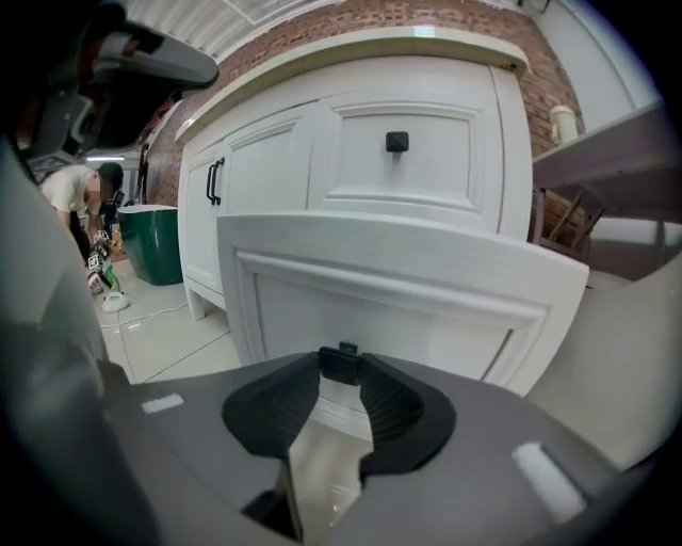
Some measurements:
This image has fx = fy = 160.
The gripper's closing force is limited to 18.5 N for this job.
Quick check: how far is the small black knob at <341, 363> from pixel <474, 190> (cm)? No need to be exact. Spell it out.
twenty-five centimetres

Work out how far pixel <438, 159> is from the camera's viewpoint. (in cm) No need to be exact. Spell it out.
seventeen centimetres

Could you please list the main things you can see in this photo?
Gripper, white cabinet, open drawer, green tub, person, brick wall

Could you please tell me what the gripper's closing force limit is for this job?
18.5 N

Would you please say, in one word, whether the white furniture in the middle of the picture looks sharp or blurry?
Sharp

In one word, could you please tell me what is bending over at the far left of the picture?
Person

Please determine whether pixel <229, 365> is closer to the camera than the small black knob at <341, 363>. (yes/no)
no

